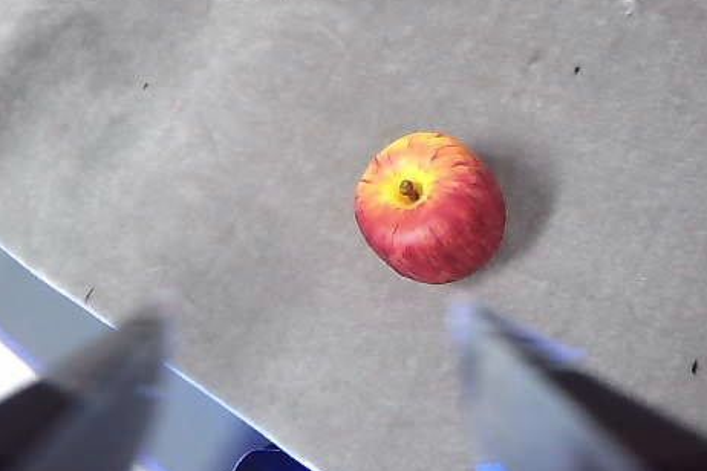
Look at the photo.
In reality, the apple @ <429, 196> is seven centimetres wide.
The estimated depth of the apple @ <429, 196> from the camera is thirty-two centimetres.
